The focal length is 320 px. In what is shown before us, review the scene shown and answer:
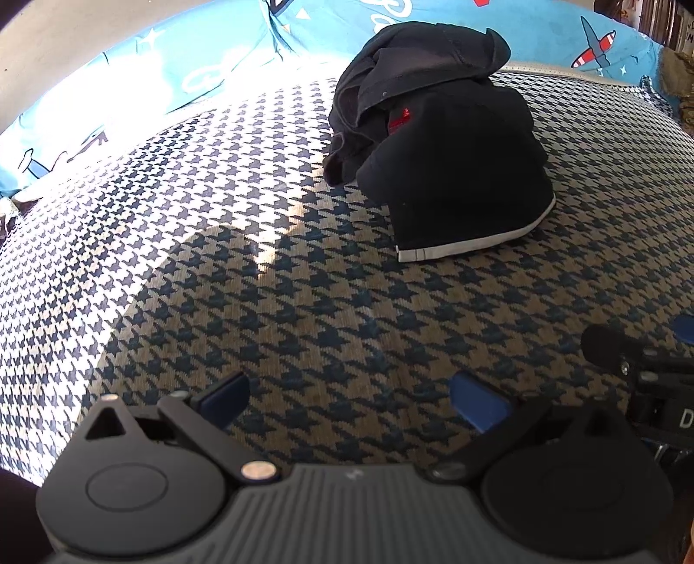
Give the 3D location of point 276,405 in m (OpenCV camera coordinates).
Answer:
(-0.043, 0.059, 0.168)

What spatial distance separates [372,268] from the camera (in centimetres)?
21.2

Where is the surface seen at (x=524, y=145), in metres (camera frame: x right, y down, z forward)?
(0.131, -0.119, 0.203)

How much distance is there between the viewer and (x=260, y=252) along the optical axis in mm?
228

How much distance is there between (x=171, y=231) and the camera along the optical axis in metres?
0.252

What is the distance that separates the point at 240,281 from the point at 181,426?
0.506ft

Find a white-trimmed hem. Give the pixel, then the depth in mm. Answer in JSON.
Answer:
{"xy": [473, 245], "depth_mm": 201}

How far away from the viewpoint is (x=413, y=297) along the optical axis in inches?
7.77

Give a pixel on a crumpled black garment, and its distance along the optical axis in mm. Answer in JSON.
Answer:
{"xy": [451, 174], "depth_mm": 200}

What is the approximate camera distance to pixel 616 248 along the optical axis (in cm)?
20.4

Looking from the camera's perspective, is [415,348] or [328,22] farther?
[328,22]

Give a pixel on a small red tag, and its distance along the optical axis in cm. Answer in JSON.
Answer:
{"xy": [399, 119], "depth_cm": 22.1}

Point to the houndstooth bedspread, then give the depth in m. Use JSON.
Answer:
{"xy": [304, 313], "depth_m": 0.198}

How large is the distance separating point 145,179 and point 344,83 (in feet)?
0.826

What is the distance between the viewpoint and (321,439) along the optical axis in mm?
157

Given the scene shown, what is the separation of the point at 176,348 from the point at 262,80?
0.411m

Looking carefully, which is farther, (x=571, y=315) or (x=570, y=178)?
(x=570, y=178)

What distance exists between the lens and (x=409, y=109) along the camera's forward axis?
0.210 meters

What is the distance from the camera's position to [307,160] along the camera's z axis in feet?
0.928

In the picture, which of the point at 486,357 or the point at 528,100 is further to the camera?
the point at 528,100

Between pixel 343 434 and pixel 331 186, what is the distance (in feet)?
0.638
